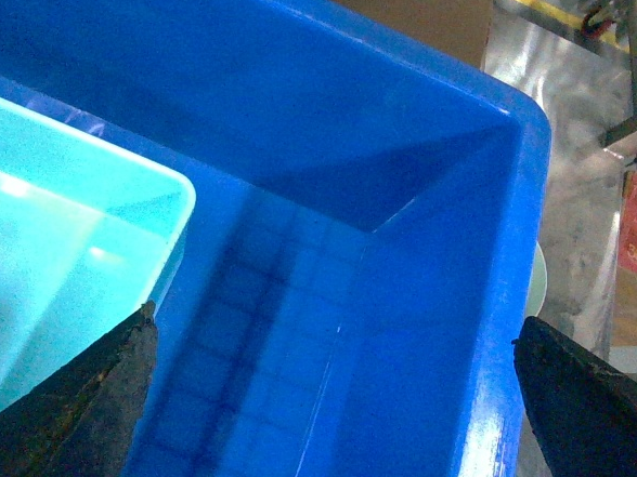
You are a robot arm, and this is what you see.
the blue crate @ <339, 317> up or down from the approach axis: Down.
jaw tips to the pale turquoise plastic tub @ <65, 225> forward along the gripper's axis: 16.1 cm.
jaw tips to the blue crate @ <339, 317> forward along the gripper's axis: 15.6 cm.
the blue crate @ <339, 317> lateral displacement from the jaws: 1.8 cm to the right.
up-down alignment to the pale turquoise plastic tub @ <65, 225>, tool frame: 6.8 cm down.
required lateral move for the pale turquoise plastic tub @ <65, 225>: Left.
